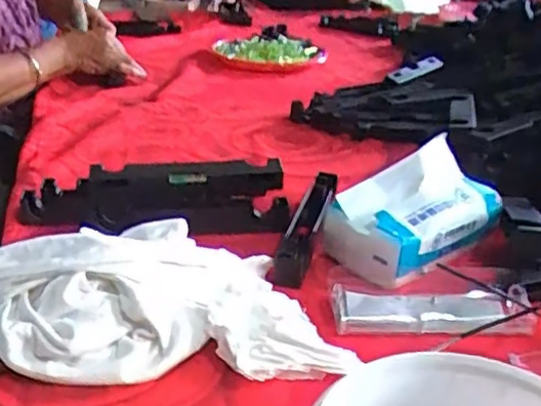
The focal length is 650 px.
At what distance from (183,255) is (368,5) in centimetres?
142.4

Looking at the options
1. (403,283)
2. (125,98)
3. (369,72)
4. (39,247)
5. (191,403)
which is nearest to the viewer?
(191,403)

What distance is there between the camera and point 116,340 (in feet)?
1.495

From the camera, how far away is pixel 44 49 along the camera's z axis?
1027mm

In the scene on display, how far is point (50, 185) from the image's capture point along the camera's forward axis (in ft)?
2.212

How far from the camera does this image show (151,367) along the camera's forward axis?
1.485 feet

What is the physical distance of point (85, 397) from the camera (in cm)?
42.8

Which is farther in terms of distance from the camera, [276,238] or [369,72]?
[369,72]

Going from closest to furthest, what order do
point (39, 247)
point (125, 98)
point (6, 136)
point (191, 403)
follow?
1. point (191, 403)
2. point (39, 247)
3. point (6, 136)
4. point (125, 98)

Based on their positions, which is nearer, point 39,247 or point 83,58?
point 39,247

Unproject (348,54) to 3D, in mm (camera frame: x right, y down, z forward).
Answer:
(170, -323, 1427)

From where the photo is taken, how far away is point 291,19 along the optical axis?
5.351 feet

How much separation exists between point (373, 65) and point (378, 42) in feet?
0.413

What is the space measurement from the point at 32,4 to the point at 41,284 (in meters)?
0.697

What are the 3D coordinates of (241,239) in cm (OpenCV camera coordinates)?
(-2.8, 3.5, 63.0)

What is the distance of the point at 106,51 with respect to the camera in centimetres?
103.3

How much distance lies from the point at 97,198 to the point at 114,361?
8.56 inches

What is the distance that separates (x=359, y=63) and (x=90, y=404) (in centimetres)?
108.2

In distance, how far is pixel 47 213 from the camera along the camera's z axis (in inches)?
24.95

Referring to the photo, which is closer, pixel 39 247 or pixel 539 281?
pixel 39 247

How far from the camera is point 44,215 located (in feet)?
2.073

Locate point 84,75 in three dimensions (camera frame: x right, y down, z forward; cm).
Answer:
(-29.7, -20.4, 102.6)

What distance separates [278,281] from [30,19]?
2.222 ft
